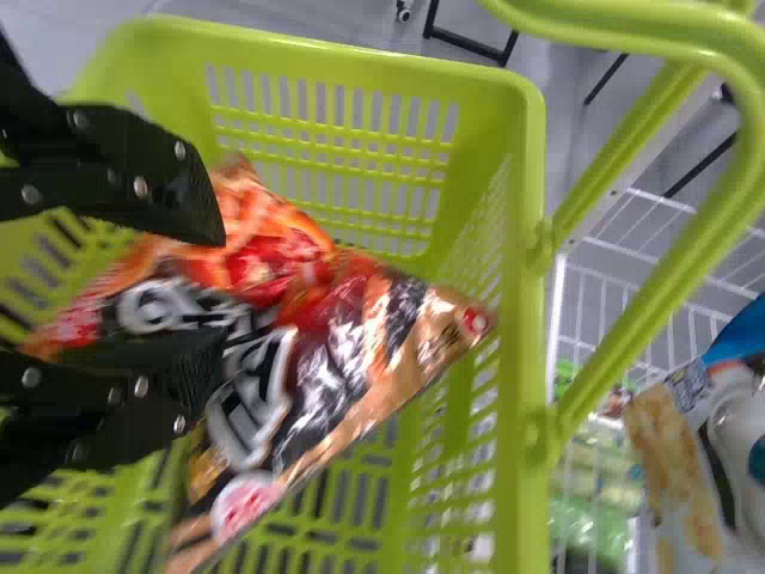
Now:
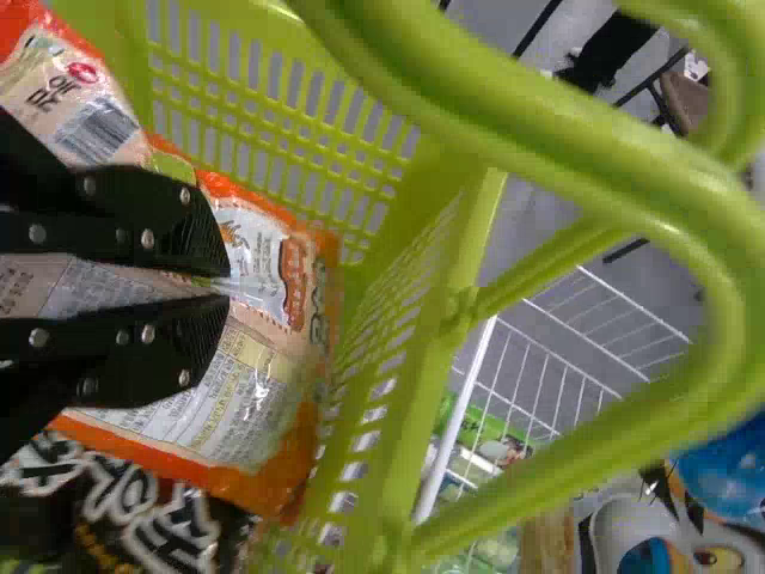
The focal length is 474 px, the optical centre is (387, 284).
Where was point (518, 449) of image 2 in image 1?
[618, 393]
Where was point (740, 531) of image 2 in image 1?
out of view
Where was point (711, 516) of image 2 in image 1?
out of view
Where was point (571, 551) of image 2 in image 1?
[696, 459]
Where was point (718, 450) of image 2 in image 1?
out of view
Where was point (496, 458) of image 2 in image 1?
[598, 406]
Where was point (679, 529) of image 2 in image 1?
out of view
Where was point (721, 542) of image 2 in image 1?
out of view
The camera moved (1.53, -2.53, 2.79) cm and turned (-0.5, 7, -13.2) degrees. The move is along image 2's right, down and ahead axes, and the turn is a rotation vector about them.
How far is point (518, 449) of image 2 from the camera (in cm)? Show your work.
In image 1: (618, 393)
Lens distortion: small
With the camera's turn undone = (618, 393) rotated by (0.5, -7, 13.2) degrees = (522, 425)
Disparity in y = 425 - 449 = -24 px
Pixels from centre = 425 - 284 = 141 px
Depth = (focal length × move down - pixels from centre × move ahead) / disparity = (474 × (-2.53) - 141 × 2.79) / (-24) = (-1199.22 - 393.39) / (-24) = -1592.61 / (-24) = 66.4 cm
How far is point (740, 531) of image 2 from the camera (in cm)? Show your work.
In image 1: out of view, so can't triangulate
Depth ≈ 27.7 cm
